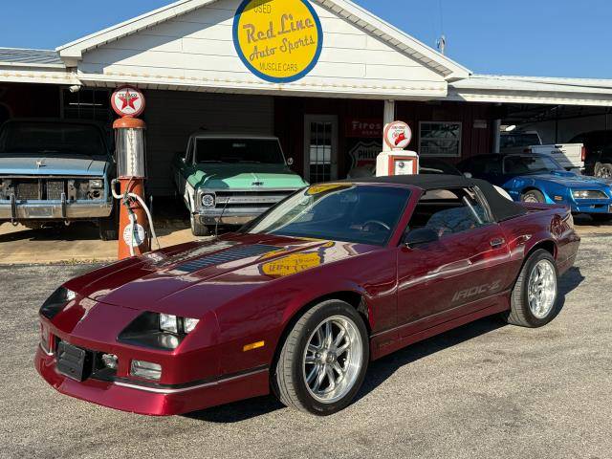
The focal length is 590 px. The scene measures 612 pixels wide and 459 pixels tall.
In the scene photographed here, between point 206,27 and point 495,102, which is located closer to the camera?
point 206,27

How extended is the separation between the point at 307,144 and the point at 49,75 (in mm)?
9027

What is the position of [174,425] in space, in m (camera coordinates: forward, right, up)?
(3.25, -0.73, -1.08)

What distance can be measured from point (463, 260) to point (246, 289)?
6.11 ft

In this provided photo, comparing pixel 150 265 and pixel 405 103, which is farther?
pixel 405 103

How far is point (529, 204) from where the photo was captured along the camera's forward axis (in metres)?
5.93

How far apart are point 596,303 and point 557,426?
315cm

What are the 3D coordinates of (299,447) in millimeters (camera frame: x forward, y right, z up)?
(2980, -31, -1102)

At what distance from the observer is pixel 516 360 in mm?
4266

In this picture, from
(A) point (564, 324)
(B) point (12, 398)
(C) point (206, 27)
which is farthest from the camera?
(C) point (206, 27)

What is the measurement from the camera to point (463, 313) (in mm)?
4332

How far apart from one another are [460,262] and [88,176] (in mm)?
6531

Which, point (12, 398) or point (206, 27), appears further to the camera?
point (206, 27)

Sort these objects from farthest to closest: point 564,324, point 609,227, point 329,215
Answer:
point 609,227, point 564,324, point 329,215

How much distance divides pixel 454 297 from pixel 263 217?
167 cm

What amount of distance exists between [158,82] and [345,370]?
728 cm

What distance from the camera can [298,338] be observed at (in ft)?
10.3

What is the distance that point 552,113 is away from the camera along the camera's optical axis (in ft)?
79.6

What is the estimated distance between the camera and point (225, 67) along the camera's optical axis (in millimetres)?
9883

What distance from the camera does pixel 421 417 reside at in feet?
11.0

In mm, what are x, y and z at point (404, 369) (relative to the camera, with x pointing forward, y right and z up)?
(4102, 683, -976)

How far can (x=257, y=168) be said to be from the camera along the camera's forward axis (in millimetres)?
10312

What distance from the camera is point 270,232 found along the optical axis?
14.6 feet
